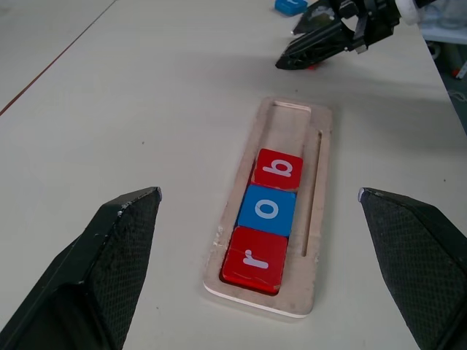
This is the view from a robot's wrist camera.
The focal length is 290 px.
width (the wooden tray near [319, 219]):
5.9 cm
